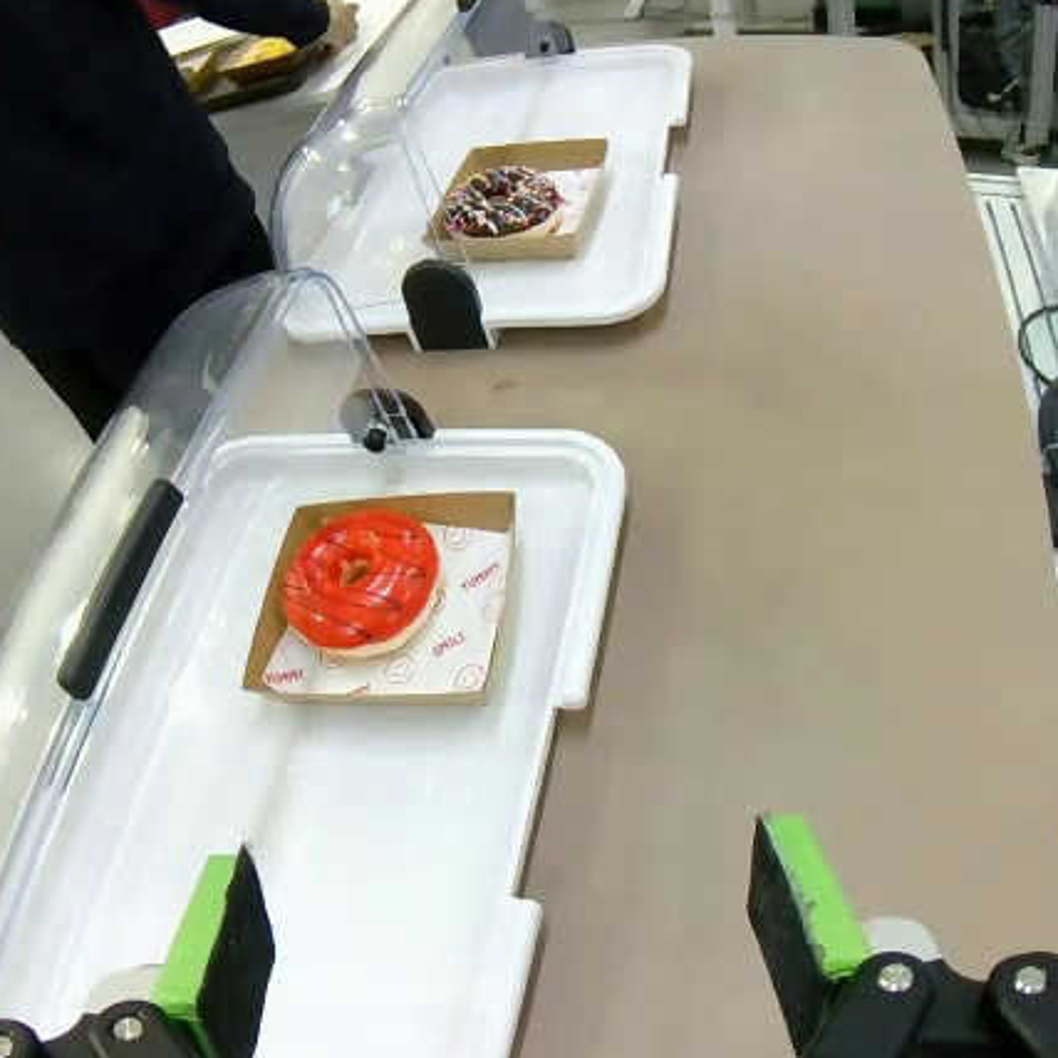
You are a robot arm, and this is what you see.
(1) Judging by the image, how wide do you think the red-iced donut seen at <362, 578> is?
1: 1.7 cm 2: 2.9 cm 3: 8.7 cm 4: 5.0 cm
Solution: 3
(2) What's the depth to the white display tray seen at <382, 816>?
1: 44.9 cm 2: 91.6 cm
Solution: 1
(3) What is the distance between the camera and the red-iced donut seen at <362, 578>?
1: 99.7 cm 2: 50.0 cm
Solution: 2
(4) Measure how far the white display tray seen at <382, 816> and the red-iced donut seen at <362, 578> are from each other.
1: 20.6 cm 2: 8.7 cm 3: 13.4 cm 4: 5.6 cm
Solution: 3
